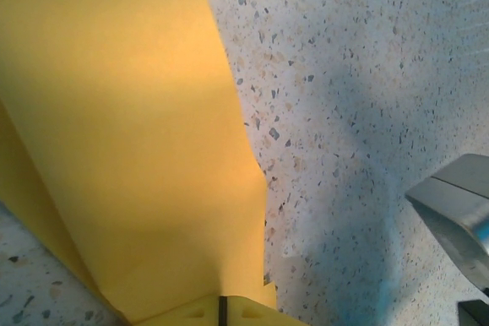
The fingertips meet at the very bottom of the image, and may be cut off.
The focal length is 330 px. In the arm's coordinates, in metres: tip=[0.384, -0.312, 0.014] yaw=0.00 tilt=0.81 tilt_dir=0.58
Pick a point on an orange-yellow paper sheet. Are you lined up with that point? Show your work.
Orange-yellow paper sheet: at (95, 111)
Where the gripper would land if it went straight down: (220, 311)
Offset right in the image ≈ -0.035 m
Offset up in the image ≈ 0.052 m
Image right, in the arm's axes = (cos(yaw), sin(yaw)) = (cos(0.00), sin(0.00)) = (1.000, 0.000)
Image up, in the arm's axes = (-sin(yaw), cos(yaw)) = (0.000, 1.000)
Move = offset right × image right + offset up × image up = -0.035 × (1.000, 0.000) + 0.052 × (0.000, 1.000) = (-0.035, 0.052) m
Target = tip + move = (0.384, -0.312) + (-0.035, 0.052) = (0.349, -0.260) m
Length of the move = √((-0.035)² + 0.052²) = 0.063 m
Lined up (within 0.02 m)? 0.063 ≥ 0.02, so no
